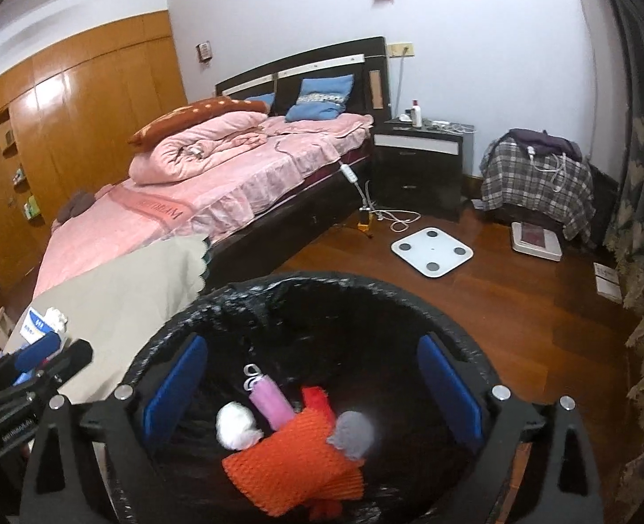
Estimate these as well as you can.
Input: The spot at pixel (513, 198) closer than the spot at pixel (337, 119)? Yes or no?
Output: yes
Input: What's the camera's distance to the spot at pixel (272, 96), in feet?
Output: roughly 6.2 ft
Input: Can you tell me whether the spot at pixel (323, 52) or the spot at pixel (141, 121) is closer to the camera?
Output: the spot at pixel (323, 52)
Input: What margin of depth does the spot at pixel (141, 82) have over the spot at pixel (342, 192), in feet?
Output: roughly 2.6 ft
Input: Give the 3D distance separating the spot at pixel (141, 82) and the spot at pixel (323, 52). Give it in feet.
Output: roughly 7.9 ft
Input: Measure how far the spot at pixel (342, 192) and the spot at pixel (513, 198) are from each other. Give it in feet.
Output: roughly 2.9 ft
